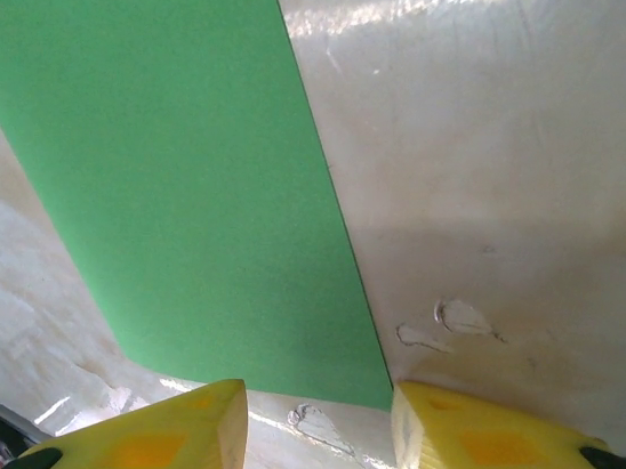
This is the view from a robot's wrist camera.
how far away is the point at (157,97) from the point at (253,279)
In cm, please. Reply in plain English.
My estimate is 4.1 cm.
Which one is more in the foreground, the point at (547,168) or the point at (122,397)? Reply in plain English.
It's the point at (547,168).
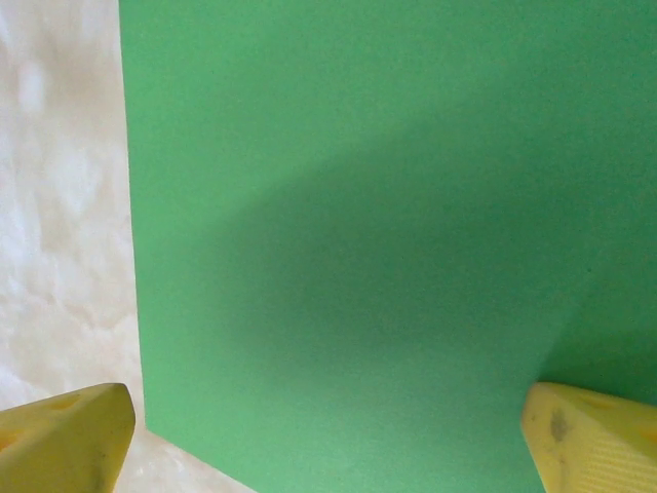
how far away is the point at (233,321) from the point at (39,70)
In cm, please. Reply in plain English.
My estimate is 9.9 cm.
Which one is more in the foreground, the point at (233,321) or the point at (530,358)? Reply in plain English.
It's the point at (530,358).
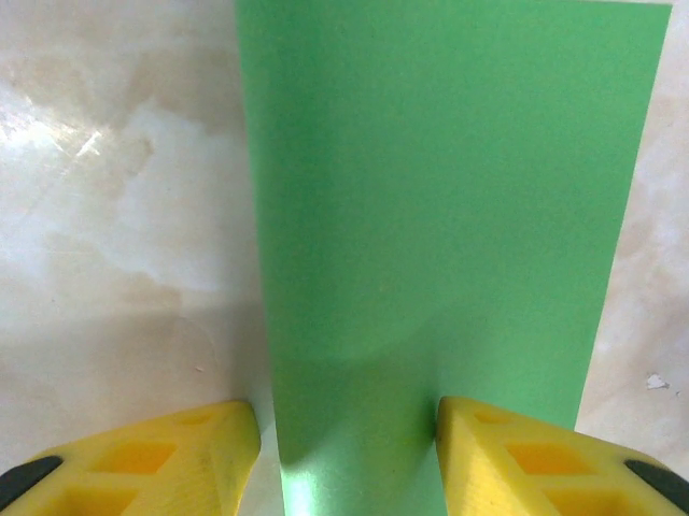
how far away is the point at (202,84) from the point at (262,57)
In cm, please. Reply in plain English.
My estimate is 1.0 cm.
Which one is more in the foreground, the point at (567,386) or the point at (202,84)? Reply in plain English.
It's the point at (202,84).
